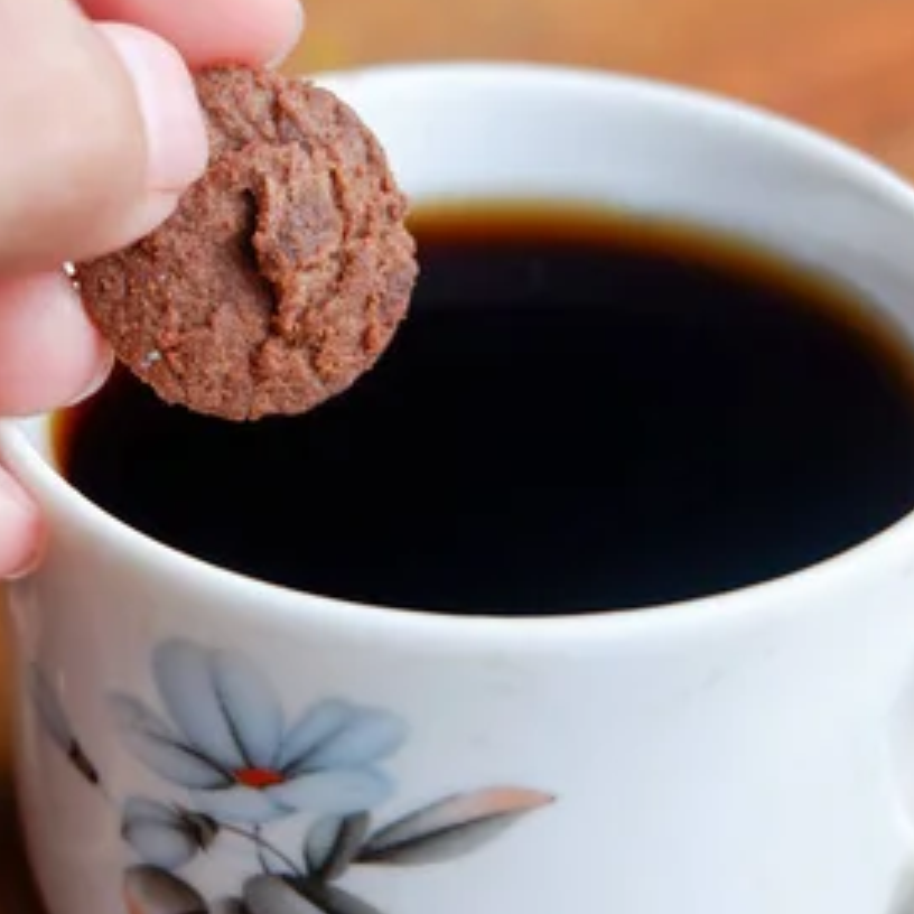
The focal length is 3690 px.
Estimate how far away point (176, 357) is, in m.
0.295
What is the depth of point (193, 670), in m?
0.278
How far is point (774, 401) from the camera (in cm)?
32.2
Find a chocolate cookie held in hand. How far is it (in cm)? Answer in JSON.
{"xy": [263, 260], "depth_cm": 29.2}
